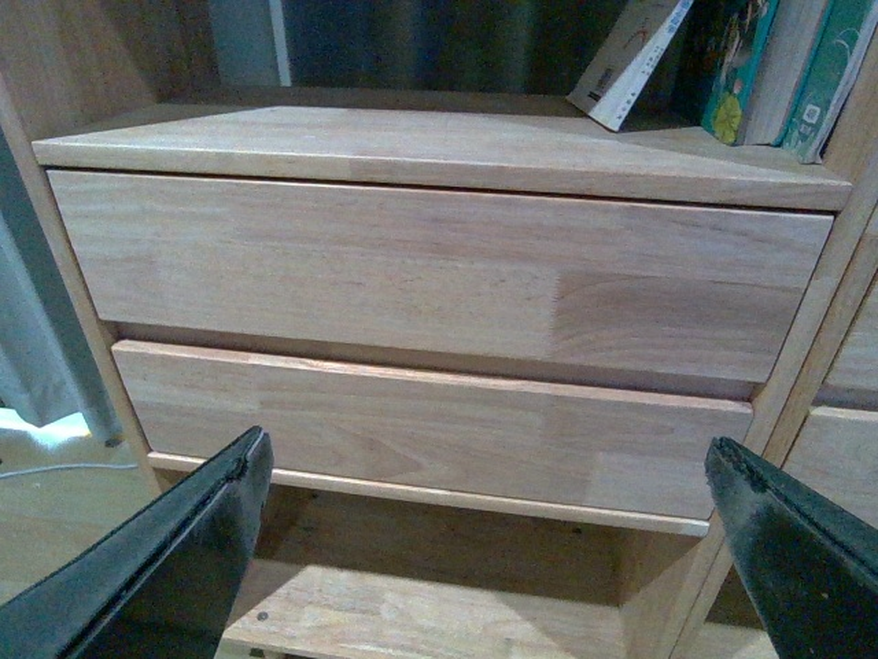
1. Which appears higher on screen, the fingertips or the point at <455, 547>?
the fingertips
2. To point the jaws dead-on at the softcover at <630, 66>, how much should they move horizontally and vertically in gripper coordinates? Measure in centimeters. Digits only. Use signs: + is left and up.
-14.9, 3.9
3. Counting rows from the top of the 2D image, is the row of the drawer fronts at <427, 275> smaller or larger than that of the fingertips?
smaller
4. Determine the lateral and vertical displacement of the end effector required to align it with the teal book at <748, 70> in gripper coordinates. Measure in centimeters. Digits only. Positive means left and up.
-21.1, 4.1
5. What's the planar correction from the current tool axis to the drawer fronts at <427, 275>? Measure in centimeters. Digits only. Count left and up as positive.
1.7, -9.4
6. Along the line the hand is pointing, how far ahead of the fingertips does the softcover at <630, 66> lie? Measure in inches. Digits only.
16.5
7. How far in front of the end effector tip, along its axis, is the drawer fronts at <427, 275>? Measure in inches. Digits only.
11.7
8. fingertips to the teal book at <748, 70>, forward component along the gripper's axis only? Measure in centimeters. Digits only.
34.9
